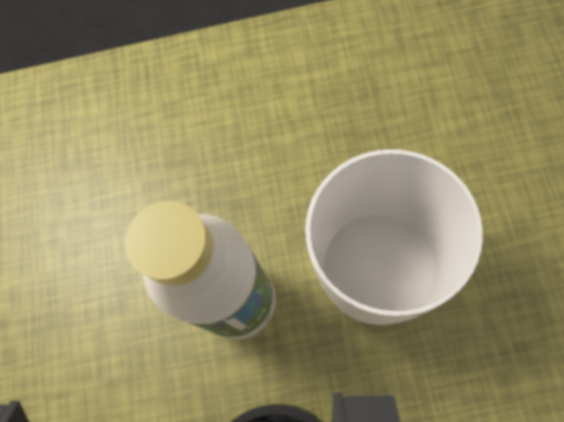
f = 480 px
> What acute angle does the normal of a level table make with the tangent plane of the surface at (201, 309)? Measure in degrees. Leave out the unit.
23
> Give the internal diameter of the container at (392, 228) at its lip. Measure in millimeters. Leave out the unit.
79
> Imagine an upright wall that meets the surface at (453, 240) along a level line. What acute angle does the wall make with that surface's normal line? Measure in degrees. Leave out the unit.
86
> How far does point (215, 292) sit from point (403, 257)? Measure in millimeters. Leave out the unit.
146
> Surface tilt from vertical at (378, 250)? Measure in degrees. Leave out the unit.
90
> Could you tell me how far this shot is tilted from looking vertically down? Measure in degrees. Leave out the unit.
21
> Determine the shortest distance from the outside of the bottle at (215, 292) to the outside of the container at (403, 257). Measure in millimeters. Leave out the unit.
26
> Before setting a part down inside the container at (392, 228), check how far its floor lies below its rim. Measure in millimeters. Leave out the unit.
77
